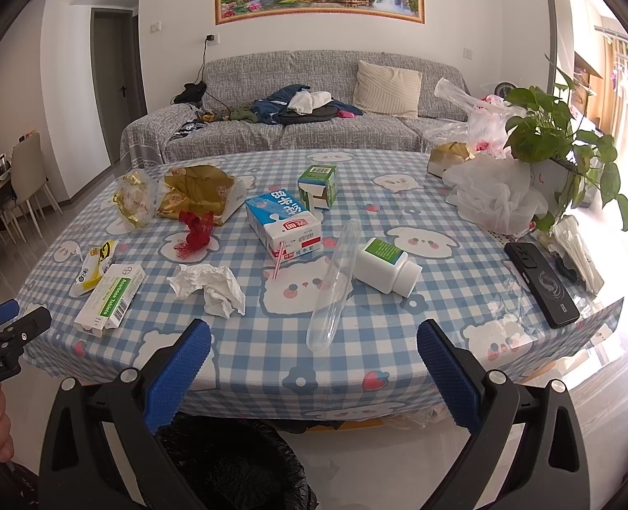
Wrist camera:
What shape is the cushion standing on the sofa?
Roughly square

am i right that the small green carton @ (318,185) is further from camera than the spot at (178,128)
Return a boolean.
false

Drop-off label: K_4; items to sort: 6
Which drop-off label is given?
The drop-off label is K_4.

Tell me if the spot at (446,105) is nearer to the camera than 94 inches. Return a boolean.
true

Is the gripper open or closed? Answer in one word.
Open

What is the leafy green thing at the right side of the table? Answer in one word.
Plant

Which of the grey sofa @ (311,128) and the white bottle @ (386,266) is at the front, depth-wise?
Of the grey sofa @ (311,128) and the white bottle @ (386,266), the camera is closer to the white bottle.

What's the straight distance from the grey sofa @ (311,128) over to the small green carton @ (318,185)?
Straight-line distance, the grey sofa @ (311,128) to the small green carton @ (318,185): 32.9 inches.

